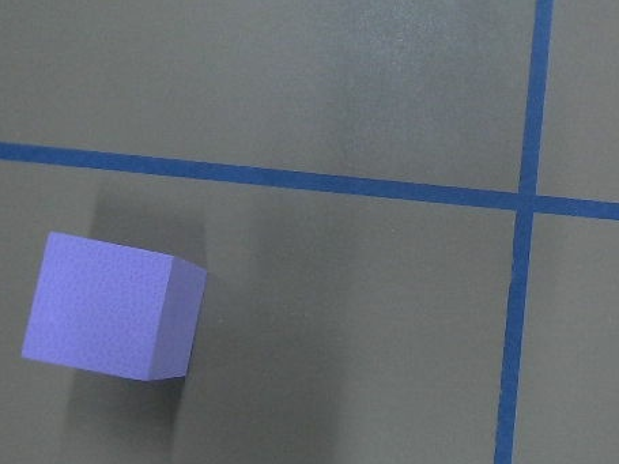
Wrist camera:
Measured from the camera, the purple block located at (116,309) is 11.5 inches away.
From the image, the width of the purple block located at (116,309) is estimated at 3.1 inches.
